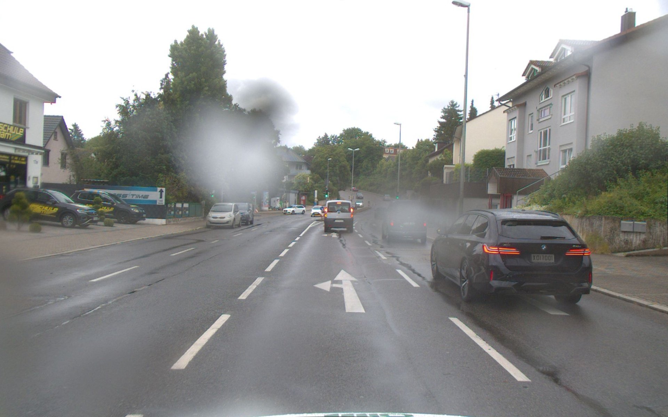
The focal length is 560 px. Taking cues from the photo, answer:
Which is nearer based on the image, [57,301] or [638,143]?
[57,301]

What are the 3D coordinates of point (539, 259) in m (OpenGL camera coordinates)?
(2.91, -0.76, -8.18)

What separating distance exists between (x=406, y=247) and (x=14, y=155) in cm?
2036

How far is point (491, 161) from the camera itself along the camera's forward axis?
44.2m

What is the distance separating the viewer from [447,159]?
69569 mm

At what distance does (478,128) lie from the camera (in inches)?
2122

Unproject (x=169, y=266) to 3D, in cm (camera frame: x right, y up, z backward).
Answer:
(-425, -147, -1409)

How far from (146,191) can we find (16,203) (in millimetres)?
13283

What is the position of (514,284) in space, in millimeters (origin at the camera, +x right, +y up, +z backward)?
(2552, -1105, -8192)

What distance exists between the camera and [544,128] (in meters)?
37.2

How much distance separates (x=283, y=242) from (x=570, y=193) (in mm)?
12256

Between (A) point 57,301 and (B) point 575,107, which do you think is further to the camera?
(B) point 575,107

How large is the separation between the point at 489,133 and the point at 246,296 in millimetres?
47776

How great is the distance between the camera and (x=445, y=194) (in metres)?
48.9

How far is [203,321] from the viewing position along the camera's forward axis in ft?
24.3

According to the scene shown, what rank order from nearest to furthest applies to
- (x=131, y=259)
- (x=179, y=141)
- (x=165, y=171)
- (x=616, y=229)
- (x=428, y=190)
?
(x=131, y=259) < (x=616, y=229) < (x=165, y=171) < (x=179, y=141) < (x=428, y=190)

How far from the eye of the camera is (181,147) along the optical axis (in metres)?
41.6

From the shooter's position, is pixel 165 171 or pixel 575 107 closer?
pixel 575 107

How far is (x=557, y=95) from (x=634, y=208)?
1855 cm

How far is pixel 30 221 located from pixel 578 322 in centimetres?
2061

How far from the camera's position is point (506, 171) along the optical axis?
3635 cm

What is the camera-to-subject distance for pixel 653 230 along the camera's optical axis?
1805 centimetres

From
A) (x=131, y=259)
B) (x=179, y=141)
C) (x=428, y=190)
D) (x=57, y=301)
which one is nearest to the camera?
(x=57, y=301)
